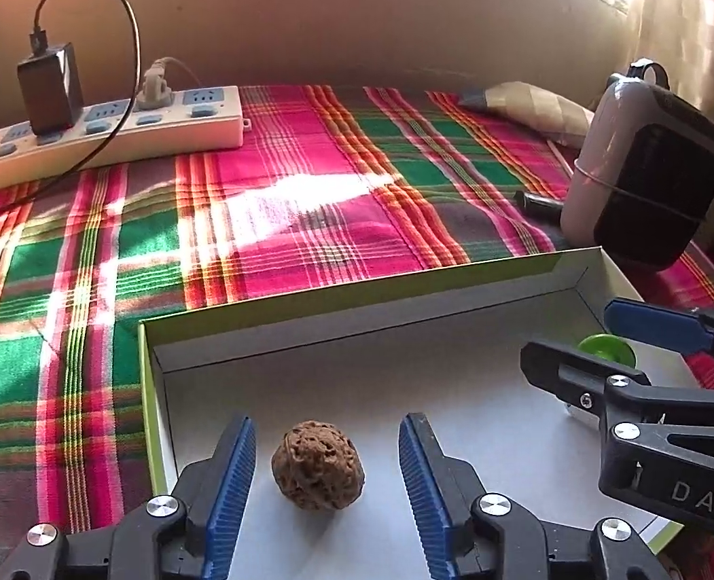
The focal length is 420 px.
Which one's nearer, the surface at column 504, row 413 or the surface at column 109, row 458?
the surface at column 109, row 458
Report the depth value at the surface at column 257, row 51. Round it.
approx. 42 centimeters
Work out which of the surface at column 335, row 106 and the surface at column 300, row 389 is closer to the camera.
the surface at column 300, row 389
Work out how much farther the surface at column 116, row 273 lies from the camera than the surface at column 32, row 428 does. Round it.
approx. 6 centimeters
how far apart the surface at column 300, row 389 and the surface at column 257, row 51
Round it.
approx. 41 centimeters
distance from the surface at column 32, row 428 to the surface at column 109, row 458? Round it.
approx. 4 centimeters
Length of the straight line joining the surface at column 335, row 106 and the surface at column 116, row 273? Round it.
approx. 27 centimeters
